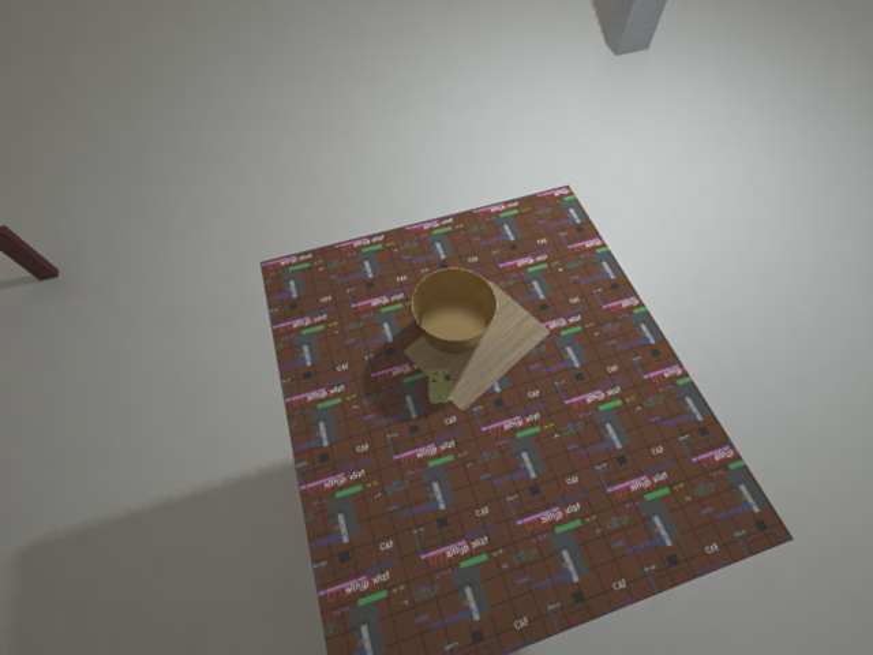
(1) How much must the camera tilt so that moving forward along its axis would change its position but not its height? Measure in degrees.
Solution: 61
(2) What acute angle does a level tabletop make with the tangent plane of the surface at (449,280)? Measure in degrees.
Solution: 80
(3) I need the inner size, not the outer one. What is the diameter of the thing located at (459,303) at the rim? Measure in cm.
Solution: 19.5
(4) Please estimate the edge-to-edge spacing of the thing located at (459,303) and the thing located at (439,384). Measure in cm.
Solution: 3.6
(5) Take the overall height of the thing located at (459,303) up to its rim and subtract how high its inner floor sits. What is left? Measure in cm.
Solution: 10.1
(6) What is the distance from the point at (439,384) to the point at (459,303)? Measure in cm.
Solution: 22.5
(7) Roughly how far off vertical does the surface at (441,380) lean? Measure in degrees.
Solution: 90
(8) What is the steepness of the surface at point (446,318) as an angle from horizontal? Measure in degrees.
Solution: 0
